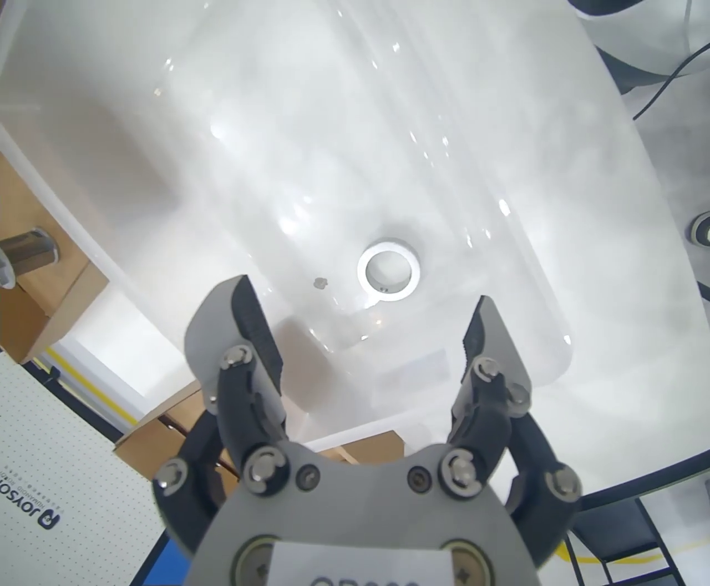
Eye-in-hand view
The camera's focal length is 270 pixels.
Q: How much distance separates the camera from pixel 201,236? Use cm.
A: About 22.4 centimeters
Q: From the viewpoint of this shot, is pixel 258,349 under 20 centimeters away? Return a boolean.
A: True
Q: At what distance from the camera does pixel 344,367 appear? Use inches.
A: About 10.4 inches
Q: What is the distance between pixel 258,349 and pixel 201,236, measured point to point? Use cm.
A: About 17.0 centimeters
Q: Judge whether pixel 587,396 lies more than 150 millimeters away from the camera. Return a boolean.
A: True
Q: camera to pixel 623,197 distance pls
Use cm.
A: About 16.6 centimeters
